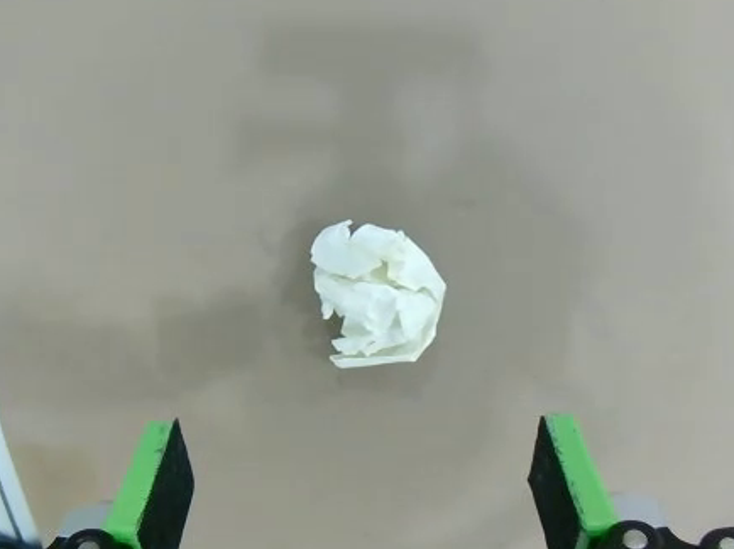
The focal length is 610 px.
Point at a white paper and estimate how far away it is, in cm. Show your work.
Position in the image: (376, 279)
Edge pixels: (372, 225), (389, 363)
Apparent size = sqrt((389 - 372)^2 + (363 - 225)^2) = 139 px
Actual size: about 5.0 cm
Distance from the camera = focal length * actual size / apparent size = 610 * 5.0 / 139 = 21.9 cm
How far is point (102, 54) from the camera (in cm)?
21.0
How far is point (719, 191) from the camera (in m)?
0.223
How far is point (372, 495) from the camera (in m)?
0.242
